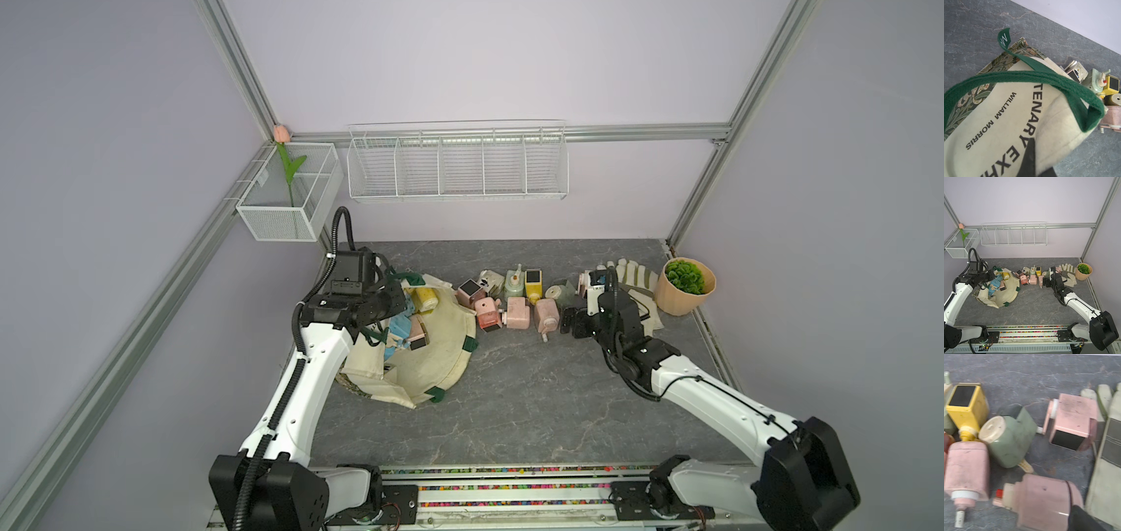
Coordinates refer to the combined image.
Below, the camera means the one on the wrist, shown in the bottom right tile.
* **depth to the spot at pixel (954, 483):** 0.191 m.
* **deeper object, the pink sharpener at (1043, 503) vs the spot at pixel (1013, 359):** The spot at pixel (1013, 359).
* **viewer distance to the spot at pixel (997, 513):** 0.257 m.
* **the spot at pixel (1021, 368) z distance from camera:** 0.409 m.
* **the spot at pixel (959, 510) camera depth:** 0.232 m.
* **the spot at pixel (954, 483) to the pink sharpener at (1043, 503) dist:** 0.105 m.
